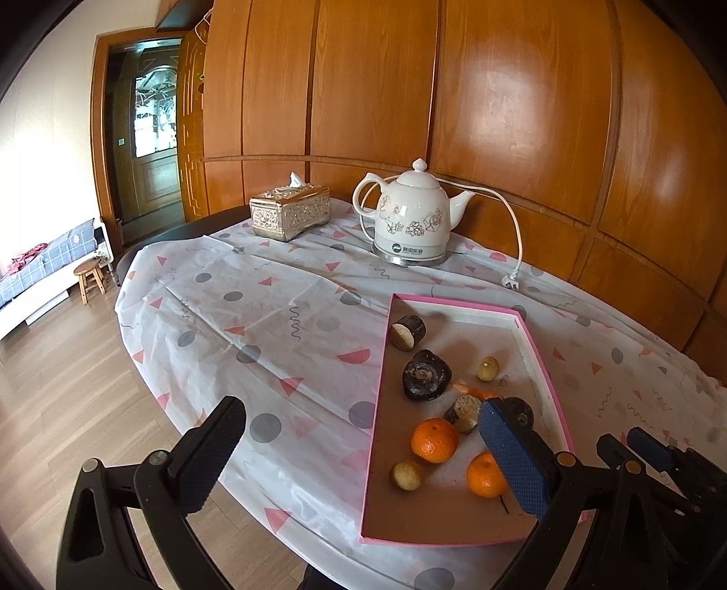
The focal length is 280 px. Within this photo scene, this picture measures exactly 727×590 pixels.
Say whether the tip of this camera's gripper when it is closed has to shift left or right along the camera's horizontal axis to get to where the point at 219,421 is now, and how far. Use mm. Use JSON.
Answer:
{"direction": "left", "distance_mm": 49}

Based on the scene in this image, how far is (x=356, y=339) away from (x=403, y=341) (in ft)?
0.19

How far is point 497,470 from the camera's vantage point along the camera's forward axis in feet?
0.55

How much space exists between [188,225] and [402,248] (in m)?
0.64

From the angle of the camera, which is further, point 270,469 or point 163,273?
point 163,273

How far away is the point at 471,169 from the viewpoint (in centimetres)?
49.8

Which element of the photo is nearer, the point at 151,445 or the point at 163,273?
the point at 163,273

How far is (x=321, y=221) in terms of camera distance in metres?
0.66

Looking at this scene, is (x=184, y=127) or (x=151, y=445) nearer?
(x=151, y=445)

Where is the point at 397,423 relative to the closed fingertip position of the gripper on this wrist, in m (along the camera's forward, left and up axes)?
(0.112, -0.034, -0.064)

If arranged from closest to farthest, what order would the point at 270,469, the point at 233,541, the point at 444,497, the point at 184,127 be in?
the point at 444,497 → the point at 270,469 → the point at 233,541 → the point at 184,127

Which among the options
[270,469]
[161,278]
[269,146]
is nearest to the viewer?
[270,469]

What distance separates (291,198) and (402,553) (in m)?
0.62

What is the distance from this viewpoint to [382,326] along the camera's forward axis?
36.2 cm

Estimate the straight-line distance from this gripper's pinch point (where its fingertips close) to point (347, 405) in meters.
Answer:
0.14

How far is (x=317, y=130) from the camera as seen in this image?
661 mm

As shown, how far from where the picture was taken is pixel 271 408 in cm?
24.8

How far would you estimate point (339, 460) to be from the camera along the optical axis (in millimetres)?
213

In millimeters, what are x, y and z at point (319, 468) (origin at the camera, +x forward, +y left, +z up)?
(206, 35, -126)

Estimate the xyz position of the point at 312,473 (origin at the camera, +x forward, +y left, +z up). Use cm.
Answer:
(20.2, 4.0, -12.9)

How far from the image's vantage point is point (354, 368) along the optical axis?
0.30m

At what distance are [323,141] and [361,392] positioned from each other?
27.63 inches

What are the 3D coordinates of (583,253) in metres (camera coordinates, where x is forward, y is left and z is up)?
(0.429, -0.455, 0.129)

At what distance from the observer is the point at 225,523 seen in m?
0.51

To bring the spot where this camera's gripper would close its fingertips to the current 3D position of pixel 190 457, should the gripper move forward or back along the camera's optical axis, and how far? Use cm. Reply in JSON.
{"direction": "back", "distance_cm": 6.7}

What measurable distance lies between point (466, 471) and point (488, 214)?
51.5 cm

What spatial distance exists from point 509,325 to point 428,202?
0.819 feet
